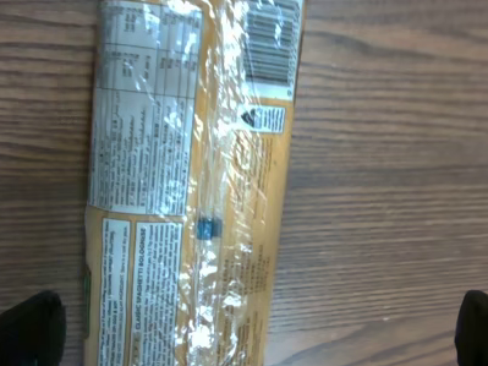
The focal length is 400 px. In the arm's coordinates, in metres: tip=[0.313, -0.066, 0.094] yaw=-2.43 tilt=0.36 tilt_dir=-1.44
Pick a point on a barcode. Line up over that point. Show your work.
Barcode: pixel (272, 42)
Where the gripper would land: (216, 225)
Error right in the picture ~ 0.023 m
Error up in the picture ~ 0.074 m
Picture right, in the arm's axes = (cos(yaw), sin(yaw)) = (cos(-2.43), sin(-2.43)) = (-0.757, -0.653)
Picture up, in the arm's axes = (-sin(yaw), cos(yaw)) = (0.653, -0.757)
Move = error right * picture right + error up * picture up = 0.023 * (-0.757, -0.653) + 0.074 * (0.653, -0.757) = (0.031, -0.071) m
New position = tip + move = (0.313, -0.066) + (0.031, -0.071) = (0.344, -0.137) m
Length of the move = sqrt(0.031**2 + (-0.071)**2) = 0.077 m
Already lined up (within 0.02 m)? 0.077 >= 0.02, so no
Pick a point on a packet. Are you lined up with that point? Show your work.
Packet: pixel (186, 171)
Where the gripper would land: (216, 225)
Error right in the picture ~ -0.012 m
Error up in the picture ~ 0.022 m
Picture right, in the arm's axes = (cos(yaw), sin(yaw)) = (cos(-2.43), sin(-2.43)) = (-0.757, -0.653)
Picture up, in the arm's axes = (-sin(yaw), cos(yaw)) = (0.653, -0.757)
Move = error right * picture right + error up * picture up = -0.012 * (-0.757, -0.653) + 0.022 * (0.653, -0.757) = (0.023, -0.009) m
New position = tip + move = (0.313, -0.066) + (0.023, -0.009) = (0.336, -0.075) m
Length of the move = sqrt(0.023**2 + (-0.009)**2) = 0.025 m
Lined up (within 0.02 m)? 0.025 >= 0.02, so no
